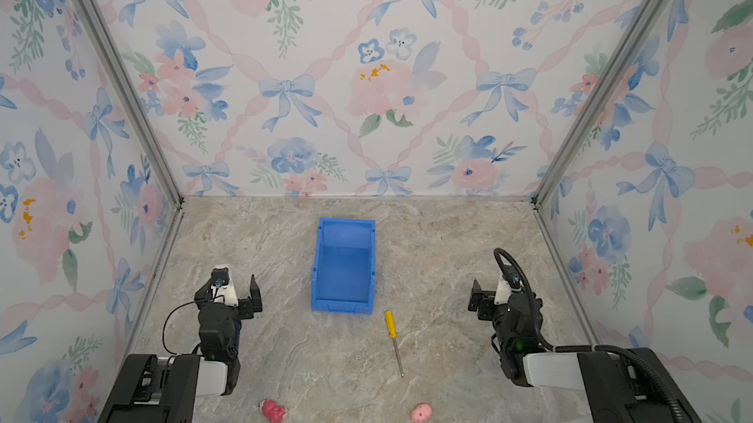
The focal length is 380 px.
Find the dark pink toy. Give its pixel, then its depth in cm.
(276, 414), 79.0 cm
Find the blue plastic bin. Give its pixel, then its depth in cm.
(345, 265), 107.2 cm
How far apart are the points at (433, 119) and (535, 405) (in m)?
0.749
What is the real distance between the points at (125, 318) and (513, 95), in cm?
116.2
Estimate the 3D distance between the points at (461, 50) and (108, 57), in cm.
82.2
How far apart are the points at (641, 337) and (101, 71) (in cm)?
137.3
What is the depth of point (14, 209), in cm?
61.9
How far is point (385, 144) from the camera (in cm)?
110.4
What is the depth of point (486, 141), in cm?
110.1
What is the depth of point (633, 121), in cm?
88.3
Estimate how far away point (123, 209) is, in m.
0.969
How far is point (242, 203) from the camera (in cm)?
120.8
